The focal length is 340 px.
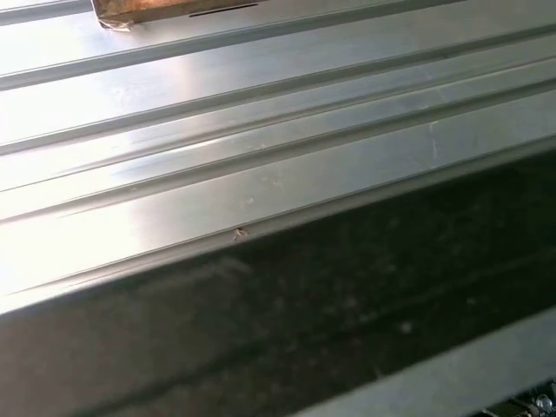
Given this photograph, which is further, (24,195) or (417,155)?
(417,155)

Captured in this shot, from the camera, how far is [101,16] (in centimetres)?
19.5

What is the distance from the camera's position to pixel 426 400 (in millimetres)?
172

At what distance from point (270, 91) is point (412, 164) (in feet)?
0.314

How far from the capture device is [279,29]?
0.702 ft

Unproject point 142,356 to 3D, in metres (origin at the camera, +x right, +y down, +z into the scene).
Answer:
(-0.062, 0.067, 0.157)

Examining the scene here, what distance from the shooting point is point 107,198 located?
182mm

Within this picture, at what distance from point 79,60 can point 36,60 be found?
2.3 cm

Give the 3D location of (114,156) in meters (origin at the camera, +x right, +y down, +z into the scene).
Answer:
(-0.091, -0.031, 0.189)

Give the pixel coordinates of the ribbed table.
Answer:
(218,130)

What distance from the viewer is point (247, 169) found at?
0.194m

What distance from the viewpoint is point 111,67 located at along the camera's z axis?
0.198m

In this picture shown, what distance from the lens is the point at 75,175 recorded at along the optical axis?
0.184 m

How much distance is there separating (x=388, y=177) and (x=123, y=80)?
0.164m

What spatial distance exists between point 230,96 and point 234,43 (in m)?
0.036

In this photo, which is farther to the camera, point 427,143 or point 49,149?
point 427,143

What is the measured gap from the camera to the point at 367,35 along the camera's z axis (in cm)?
22.1

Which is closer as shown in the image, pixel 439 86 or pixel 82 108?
pixel 82 108
